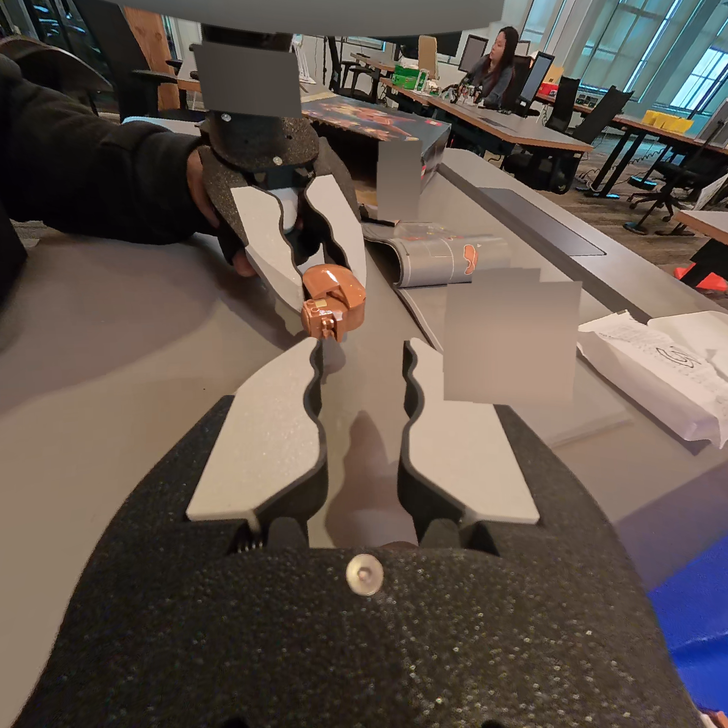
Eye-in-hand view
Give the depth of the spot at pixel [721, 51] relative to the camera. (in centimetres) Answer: 440.1
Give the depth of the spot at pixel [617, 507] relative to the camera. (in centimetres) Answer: 19.0
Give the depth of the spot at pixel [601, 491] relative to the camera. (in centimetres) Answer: 19.5
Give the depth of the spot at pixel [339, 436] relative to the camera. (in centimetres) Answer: 19.5
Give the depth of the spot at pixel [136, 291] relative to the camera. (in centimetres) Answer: 25.7
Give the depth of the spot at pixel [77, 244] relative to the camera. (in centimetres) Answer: 28.6
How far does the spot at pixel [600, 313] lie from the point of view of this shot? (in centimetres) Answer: 34.3
